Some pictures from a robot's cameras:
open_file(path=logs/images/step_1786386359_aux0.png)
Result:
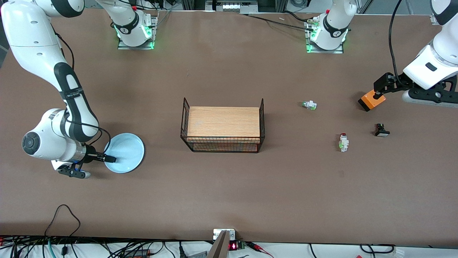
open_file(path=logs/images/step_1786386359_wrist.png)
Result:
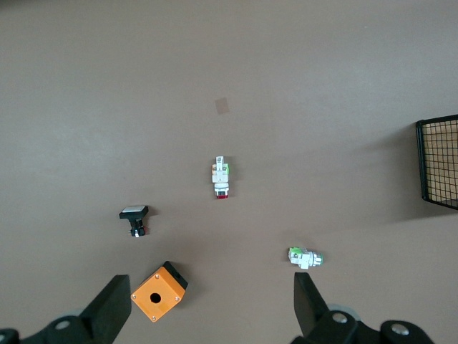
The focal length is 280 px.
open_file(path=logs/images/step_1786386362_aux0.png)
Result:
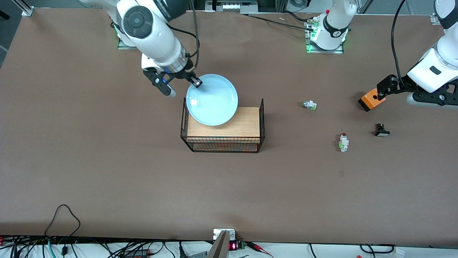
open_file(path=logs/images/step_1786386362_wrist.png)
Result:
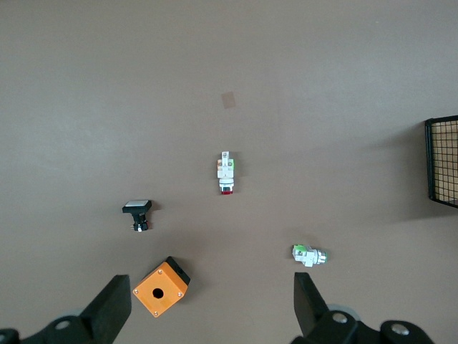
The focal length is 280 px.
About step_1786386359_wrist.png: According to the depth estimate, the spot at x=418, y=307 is fifty-six centimetres from the camera.
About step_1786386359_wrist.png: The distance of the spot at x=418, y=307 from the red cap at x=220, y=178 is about forty-eight centimetres.
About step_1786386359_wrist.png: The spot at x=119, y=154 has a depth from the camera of fifty-seven centimetres.
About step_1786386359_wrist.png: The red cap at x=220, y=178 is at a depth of fifty-three centimetres.
